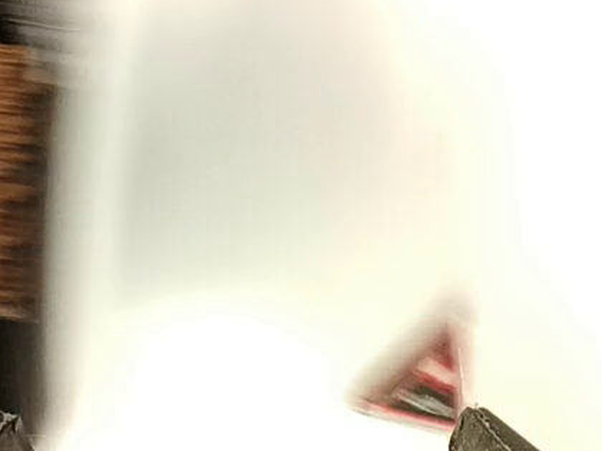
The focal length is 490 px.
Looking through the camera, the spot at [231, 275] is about 8 inches away.
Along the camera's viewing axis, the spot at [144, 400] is 8 inches out.
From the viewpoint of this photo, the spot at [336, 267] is 8 inches away.
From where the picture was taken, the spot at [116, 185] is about 8 inches away.
